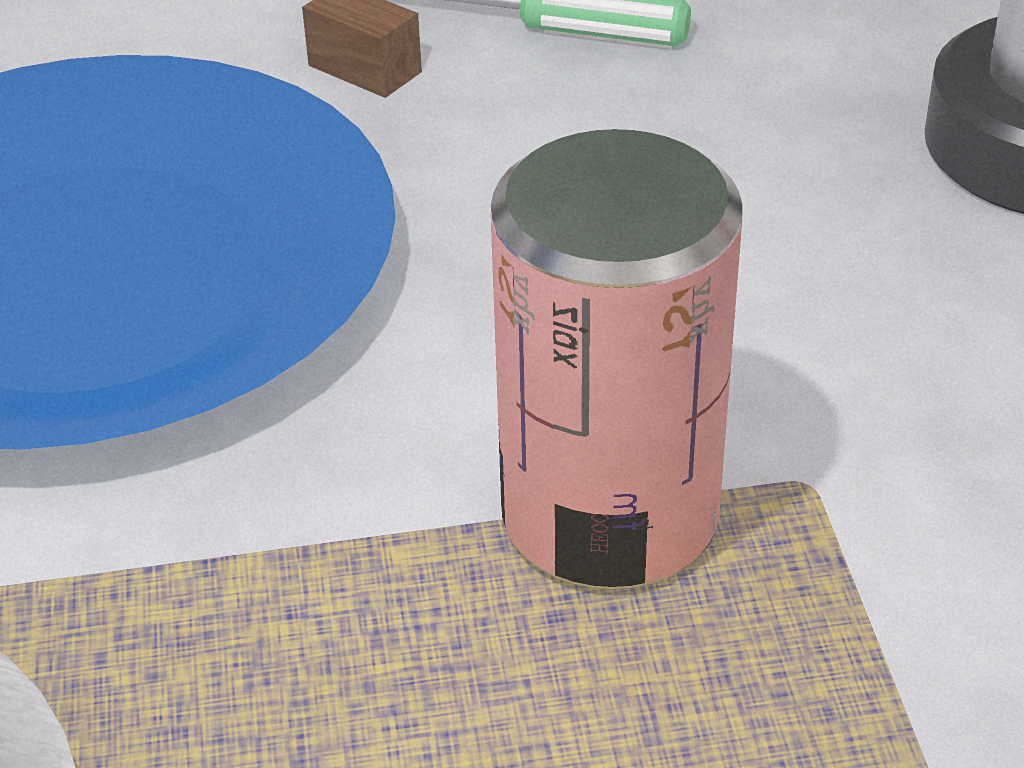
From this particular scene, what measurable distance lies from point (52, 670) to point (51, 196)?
0.739 ft

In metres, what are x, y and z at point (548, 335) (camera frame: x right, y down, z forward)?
(0.009, -0.013, 0.482)

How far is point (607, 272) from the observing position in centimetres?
46.4

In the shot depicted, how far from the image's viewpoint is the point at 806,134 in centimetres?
71.6

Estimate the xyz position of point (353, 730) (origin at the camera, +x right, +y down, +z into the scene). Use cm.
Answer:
(-4.3, 9.5, 51.0)

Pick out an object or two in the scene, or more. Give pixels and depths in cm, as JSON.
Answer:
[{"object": "can", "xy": [613, 353], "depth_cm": 47.9}]

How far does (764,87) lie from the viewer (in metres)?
0.741

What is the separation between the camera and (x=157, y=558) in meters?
0.560

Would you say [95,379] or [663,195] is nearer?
[663,195]

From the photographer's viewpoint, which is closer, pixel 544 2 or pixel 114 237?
pixel 114 237

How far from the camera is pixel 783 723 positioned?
0.508m

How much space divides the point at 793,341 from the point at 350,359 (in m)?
0.149

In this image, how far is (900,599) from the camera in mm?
542

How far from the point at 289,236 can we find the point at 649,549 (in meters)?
0.204

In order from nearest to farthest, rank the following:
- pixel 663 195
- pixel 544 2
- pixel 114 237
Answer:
pixel 663 195 → pixel 114 237 → pixel 544 2

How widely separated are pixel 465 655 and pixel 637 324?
0.383 ft

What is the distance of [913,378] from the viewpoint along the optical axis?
2.008ft

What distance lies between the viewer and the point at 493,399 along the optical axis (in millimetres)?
609
